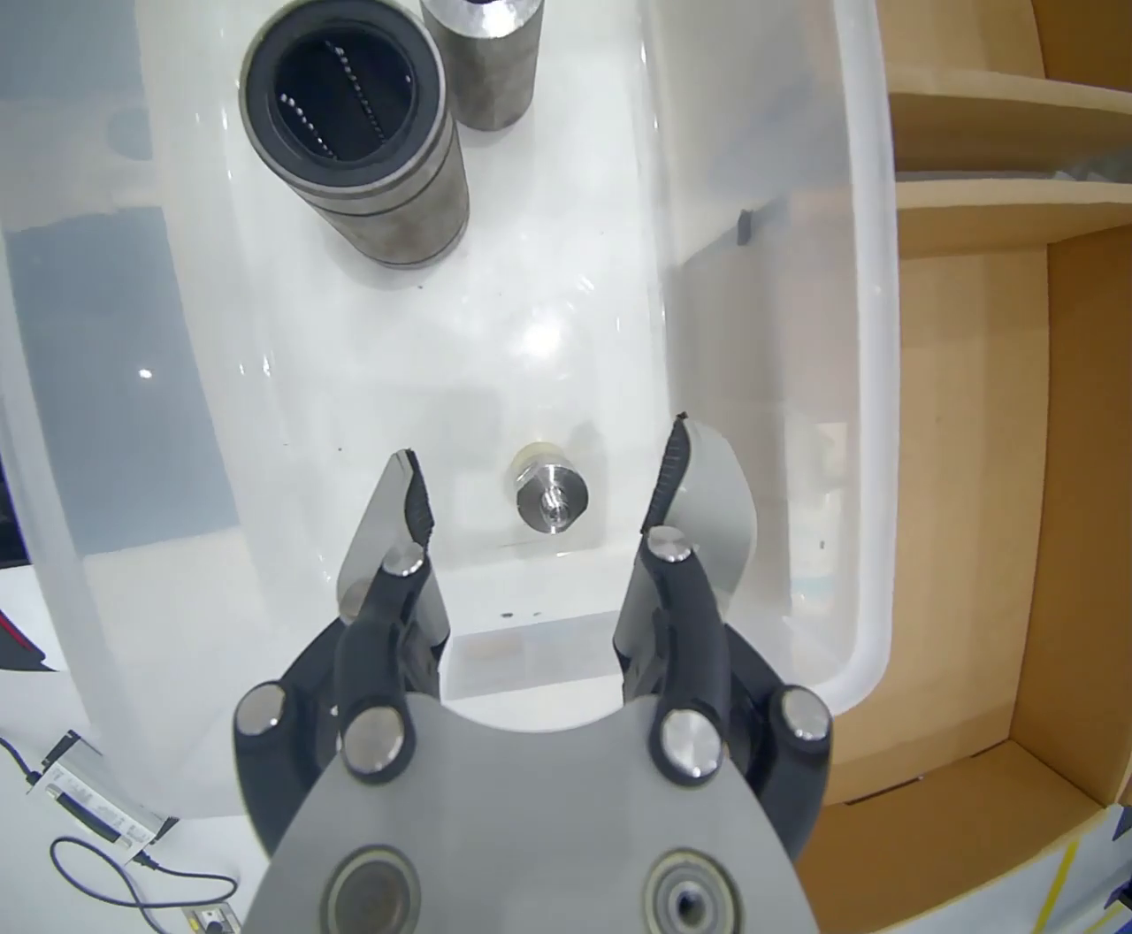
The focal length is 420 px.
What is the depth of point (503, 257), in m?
0.172
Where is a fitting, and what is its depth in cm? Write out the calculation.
Location: (550, 497)
Edge pixels: (517, 509), (573, 467)
Span in pixels = √((573 - 517)² + (509 - 467)²) = 70 px
Physical span ≈ 2.5 cm
Depth = focal length × physical span / span in pixels = 420 × 2.5 / 70 = 15.0 cm
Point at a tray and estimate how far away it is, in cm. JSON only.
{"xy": [761, 265], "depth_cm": 12.2}
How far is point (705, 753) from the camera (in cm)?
5.4
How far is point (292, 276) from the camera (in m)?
0.165
